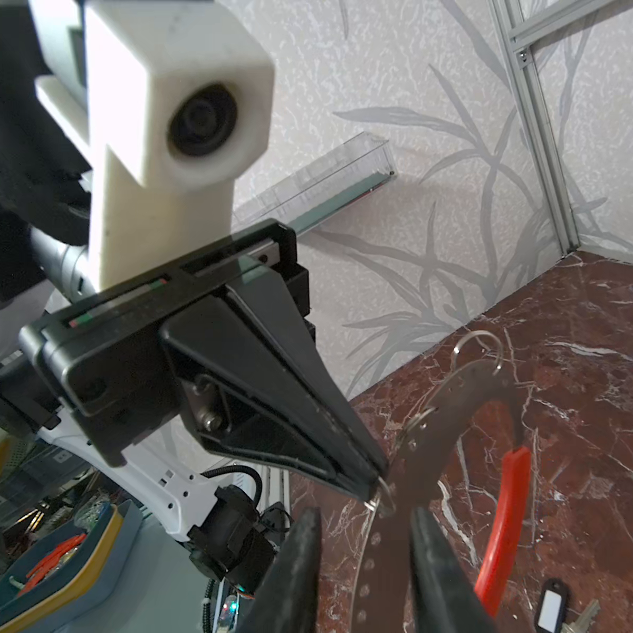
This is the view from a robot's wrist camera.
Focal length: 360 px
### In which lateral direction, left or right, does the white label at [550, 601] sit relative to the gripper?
right

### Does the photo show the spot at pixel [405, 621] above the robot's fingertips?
no

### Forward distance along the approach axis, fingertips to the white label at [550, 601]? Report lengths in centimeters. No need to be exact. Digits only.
12

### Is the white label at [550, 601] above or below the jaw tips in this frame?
below

